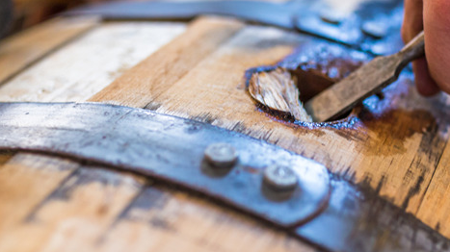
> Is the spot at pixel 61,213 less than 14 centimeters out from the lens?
nope
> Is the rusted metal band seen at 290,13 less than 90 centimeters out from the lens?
yep
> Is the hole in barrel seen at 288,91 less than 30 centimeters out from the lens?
nope
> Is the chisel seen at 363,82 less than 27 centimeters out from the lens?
nope
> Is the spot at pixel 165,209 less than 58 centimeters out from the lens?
yep
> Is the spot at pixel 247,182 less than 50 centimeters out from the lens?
yep
